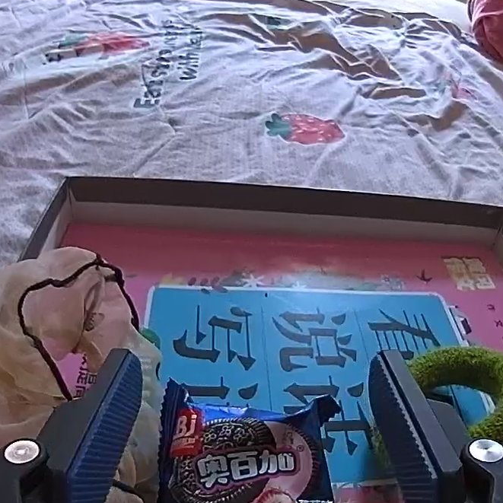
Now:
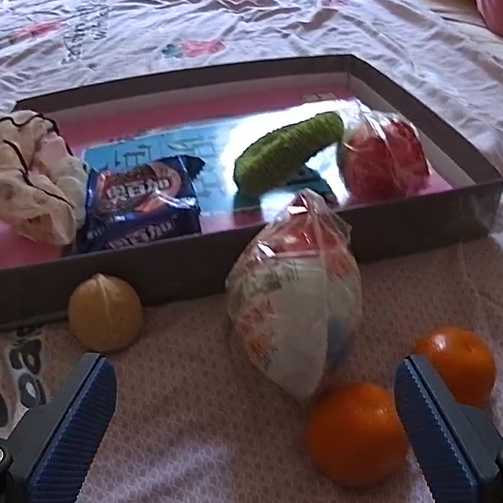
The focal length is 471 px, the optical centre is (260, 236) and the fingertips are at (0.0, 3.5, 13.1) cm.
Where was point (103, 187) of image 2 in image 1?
[192, 445]
